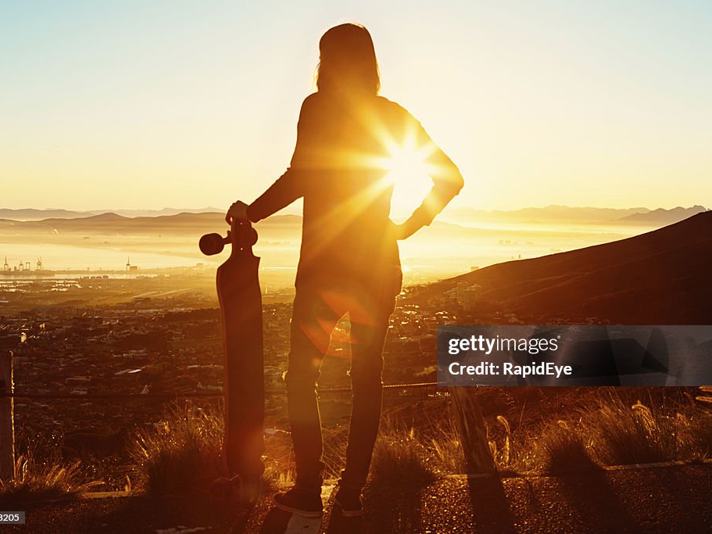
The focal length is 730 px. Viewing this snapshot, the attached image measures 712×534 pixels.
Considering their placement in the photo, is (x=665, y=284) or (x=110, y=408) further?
(x=665, y=284)

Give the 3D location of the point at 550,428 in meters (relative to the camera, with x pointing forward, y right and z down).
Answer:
(4.88, 1.30, 1.08)

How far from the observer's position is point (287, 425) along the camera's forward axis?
45.8 ft

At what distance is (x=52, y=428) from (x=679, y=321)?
850 inches

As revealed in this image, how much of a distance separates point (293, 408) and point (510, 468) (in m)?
1.65

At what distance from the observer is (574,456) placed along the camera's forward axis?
437 centimetres

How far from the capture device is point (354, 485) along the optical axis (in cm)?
336

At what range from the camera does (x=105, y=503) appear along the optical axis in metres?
3.58

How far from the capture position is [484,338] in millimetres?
23282

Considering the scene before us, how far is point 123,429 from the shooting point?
16911 millimetres

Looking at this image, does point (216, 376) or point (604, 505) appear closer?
point (604, 505)

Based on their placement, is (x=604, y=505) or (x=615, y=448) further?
(x=615, y=448)

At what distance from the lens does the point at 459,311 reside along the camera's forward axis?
38292 millimetres

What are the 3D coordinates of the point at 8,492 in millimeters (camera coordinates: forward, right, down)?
(3788, -1799, 1167)

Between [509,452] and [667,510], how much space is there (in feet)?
4.48

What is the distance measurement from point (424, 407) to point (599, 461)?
1060 centimetres

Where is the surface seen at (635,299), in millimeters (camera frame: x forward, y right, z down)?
(32111, 12300, 1446)

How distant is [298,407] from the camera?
3.35 metres

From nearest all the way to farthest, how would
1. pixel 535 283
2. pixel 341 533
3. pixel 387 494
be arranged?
pixel 341 533 → pixel 387 494 → pixel 535 283

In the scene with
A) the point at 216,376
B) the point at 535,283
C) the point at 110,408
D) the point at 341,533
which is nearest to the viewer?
the point at 341,533

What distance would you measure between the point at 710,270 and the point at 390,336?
14.2m

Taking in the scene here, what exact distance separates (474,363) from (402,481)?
1549cm

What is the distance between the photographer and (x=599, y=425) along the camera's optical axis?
4787mm
